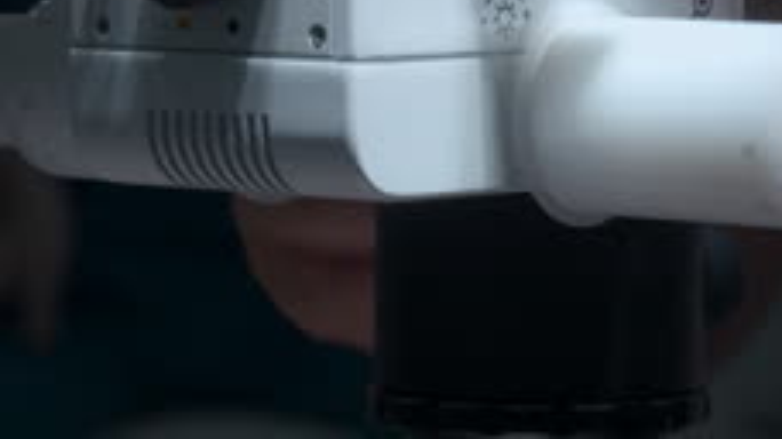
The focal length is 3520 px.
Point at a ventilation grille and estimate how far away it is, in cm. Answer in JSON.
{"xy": [214, 152], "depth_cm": 80.1}
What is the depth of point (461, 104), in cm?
78.9
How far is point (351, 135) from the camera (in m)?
0.769
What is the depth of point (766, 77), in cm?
76.3
